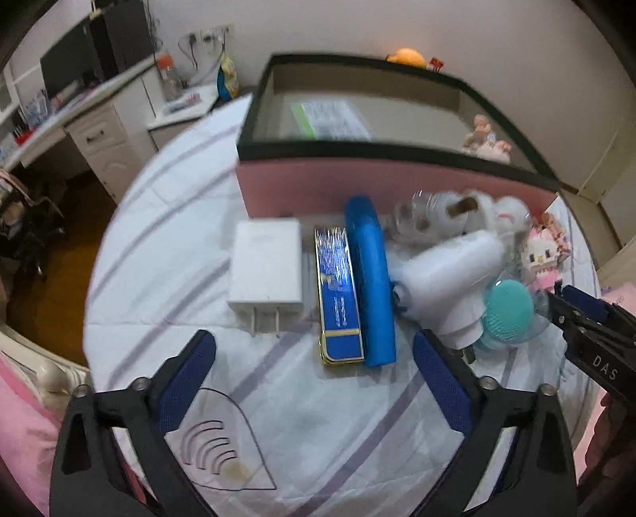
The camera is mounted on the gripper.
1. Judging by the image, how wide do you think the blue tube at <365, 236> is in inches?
0.7 in
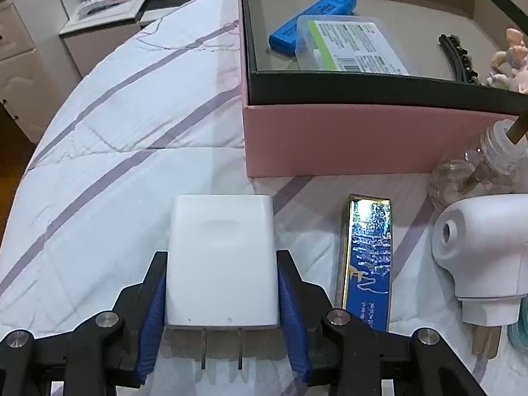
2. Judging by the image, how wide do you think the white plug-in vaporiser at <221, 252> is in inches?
1.4 in
